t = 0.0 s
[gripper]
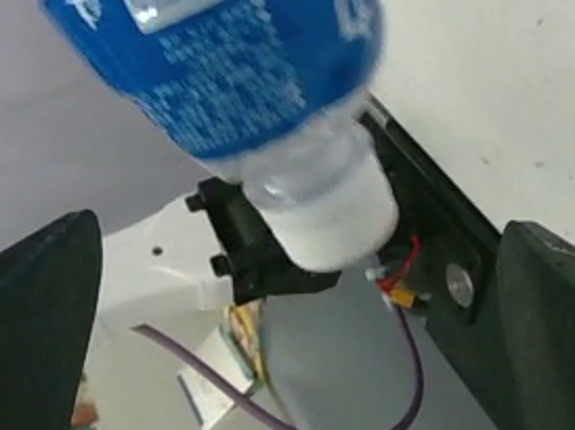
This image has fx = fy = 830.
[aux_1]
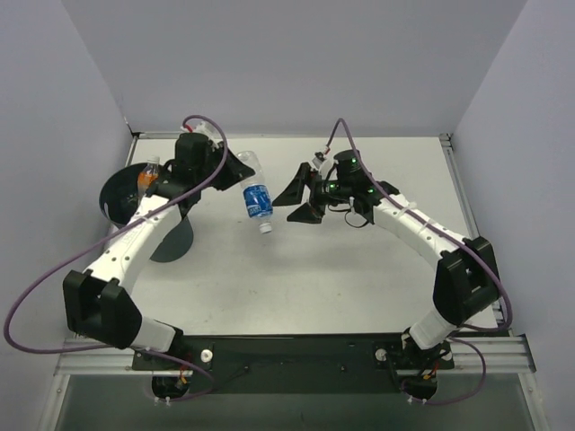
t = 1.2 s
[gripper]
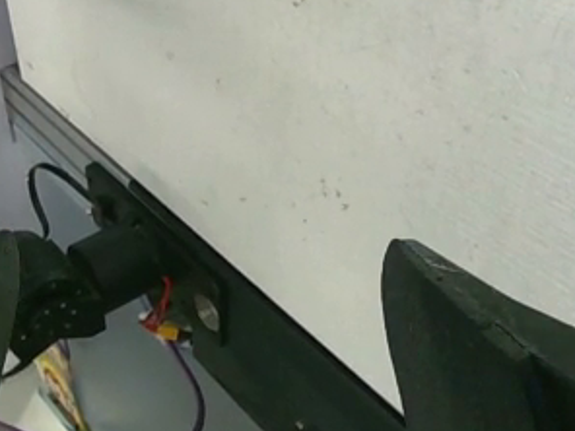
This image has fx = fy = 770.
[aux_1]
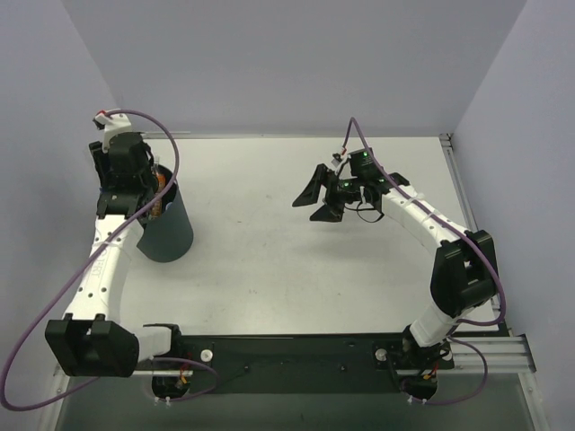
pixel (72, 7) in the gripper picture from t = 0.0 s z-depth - 0.141 m
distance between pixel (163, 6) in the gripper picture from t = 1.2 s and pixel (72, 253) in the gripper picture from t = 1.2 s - 0.222 m
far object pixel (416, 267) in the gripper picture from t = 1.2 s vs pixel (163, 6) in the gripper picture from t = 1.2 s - pixel (163, 6) in the gripper picture from t = 1.2 s
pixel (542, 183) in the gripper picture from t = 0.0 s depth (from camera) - 0.445 m
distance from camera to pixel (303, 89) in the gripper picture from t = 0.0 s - 0.151 m
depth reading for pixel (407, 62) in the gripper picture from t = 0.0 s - 0.543 m
